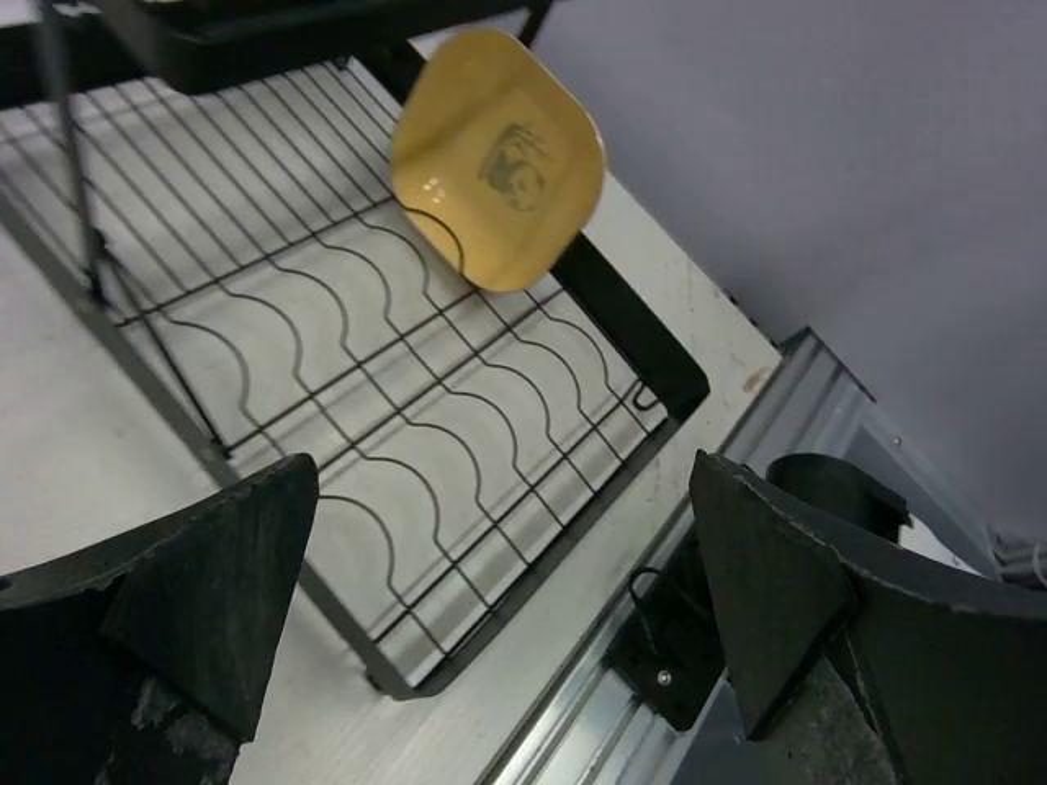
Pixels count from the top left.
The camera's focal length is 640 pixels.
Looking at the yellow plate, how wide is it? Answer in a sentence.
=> The true width of the yellow plate is 139 millimeters.
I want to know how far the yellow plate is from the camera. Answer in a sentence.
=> The distance from the camera to the yellow plate comes out to 432 millimeters.
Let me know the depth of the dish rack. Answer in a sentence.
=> The dish rack sits 399 millimeters from the camera.
